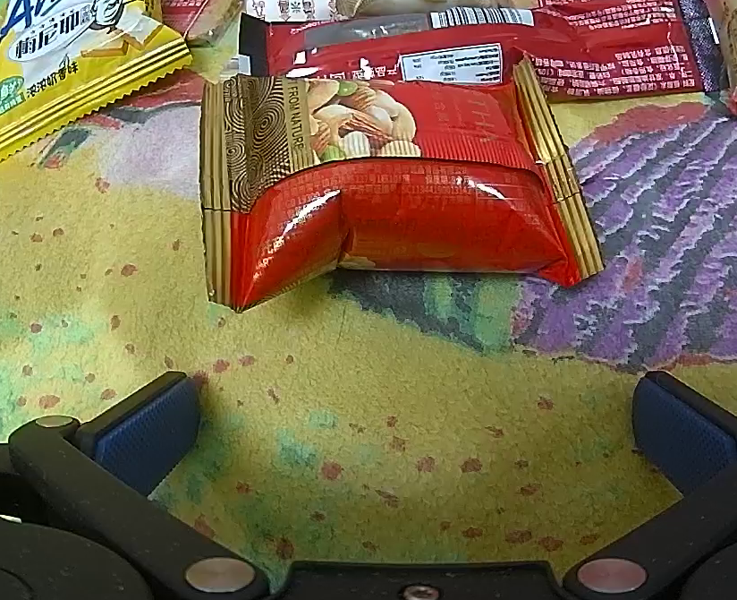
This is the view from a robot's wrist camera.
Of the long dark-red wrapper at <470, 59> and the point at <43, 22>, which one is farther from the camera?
The point at <43, 22>

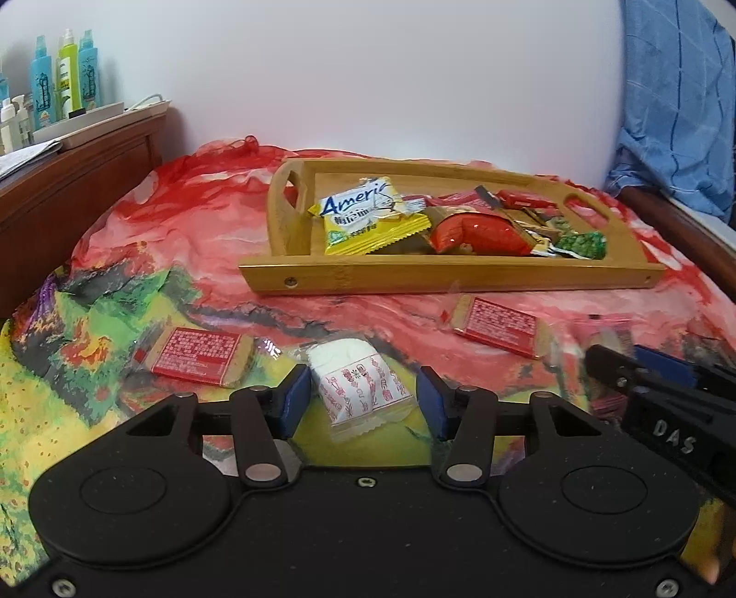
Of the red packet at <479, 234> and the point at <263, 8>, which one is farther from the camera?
The point at <263, 8>

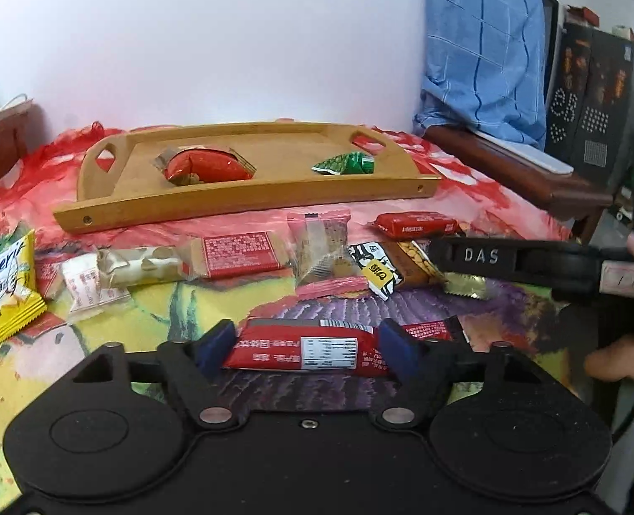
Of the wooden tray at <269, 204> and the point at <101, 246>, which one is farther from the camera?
The wooden tray at <269, 204>

